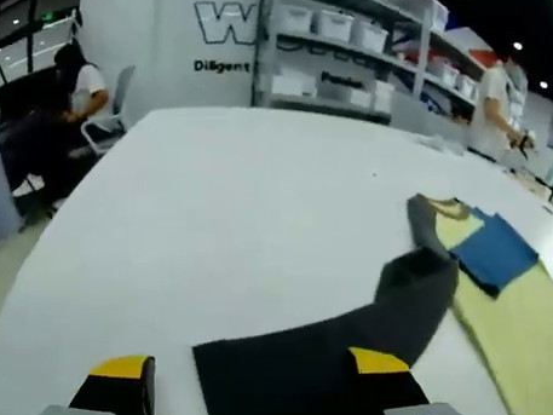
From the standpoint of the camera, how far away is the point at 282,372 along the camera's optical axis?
12.5 cm

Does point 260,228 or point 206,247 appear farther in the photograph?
point 260,228

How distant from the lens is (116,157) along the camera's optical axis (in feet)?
1.275

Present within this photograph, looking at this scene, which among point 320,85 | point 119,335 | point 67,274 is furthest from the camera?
point 320,85

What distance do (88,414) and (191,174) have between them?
0.329m

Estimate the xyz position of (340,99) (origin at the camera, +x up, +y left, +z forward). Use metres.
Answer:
(1.088, -0.657, 2.379)

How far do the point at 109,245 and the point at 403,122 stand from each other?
2.124 meters

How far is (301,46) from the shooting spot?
7.429ft

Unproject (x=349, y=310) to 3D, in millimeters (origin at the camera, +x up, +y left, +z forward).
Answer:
(-76, -57, 178)

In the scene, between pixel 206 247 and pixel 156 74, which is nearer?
pixel 206 247

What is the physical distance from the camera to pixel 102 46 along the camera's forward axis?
1.513 meters

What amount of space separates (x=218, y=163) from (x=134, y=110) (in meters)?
2.213

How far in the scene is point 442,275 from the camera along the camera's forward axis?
8.14 inches

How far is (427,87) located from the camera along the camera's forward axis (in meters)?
2.742

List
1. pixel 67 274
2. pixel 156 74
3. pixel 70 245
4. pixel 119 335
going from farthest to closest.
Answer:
1. pixel 156 74
2. pixel 70 245
3. pixel 67 274
4. pixel 119 335

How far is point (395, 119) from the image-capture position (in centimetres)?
186.5

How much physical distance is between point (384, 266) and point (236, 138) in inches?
15.89

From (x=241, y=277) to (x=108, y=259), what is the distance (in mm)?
120

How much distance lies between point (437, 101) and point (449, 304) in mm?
3733

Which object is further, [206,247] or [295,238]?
[295,238]

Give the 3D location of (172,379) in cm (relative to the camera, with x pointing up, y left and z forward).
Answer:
(-9.8, 5.8, 11.4)

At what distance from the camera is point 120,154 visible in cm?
40.6

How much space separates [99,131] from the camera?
1.413 m
